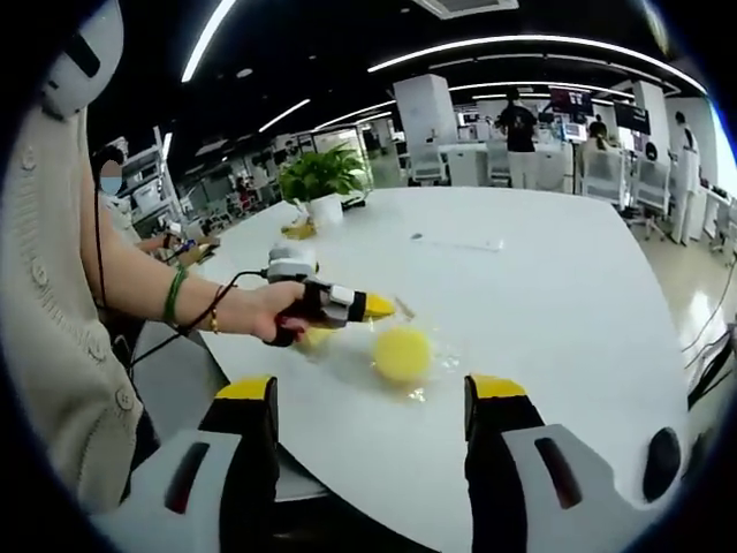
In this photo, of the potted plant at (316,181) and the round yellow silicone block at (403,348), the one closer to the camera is the round yellow silicone block.
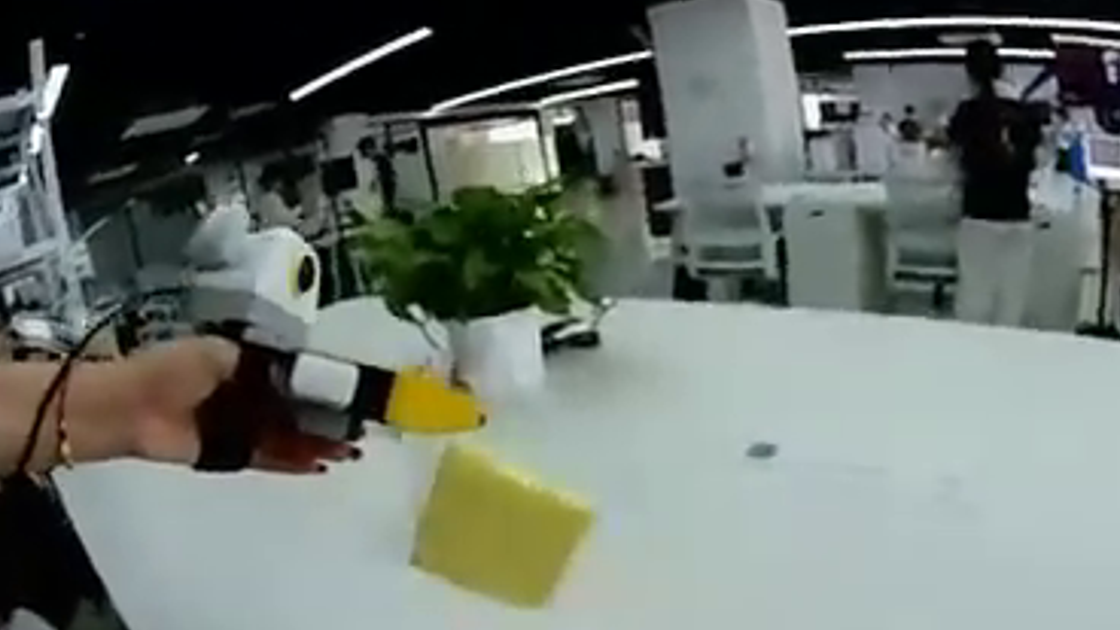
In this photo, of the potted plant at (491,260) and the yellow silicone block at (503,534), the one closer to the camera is the yellow silicone block.
